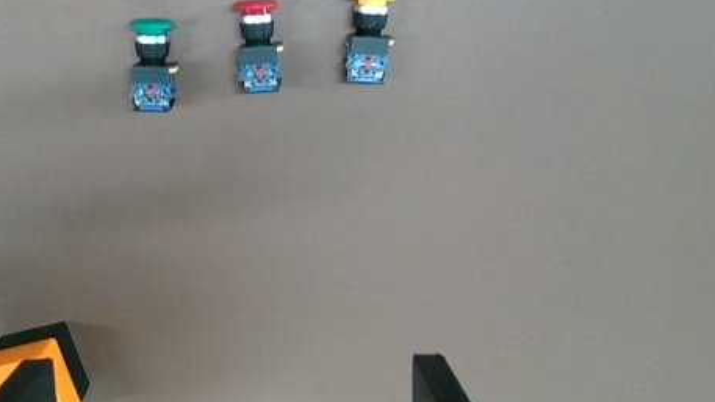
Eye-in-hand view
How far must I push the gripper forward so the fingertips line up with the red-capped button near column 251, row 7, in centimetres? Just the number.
35.8
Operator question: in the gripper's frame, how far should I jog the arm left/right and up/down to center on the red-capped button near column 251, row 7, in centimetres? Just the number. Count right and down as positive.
-0.5, -13.5
